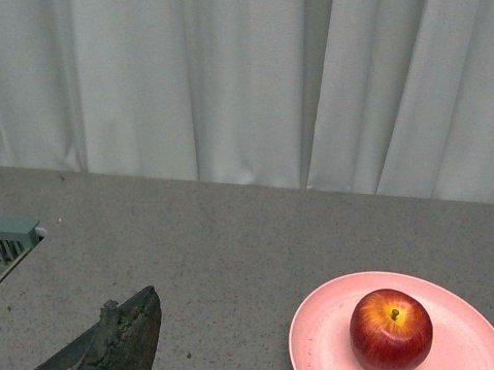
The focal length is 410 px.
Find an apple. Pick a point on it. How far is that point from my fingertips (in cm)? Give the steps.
Where the fingertips would meet: at (332, 301), depth ≈ 10.2 cm
Apple: at (390, 323), depth ≈ 38.5 cm
Ahead = object depth - fingertip depth = 38.5 - 10.2 = 28.3 cm
Right of the fingertips ≈ 8.3 cm
Down from the fingertips ≈ 7.2 cm
Straight-line distance = √(ahead² + right² + down²) = √(28.3² + 8.3² + 7.2²) = 30.4 cm
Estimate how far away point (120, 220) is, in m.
0.644
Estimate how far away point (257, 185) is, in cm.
76.8
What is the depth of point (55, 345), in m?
0.431
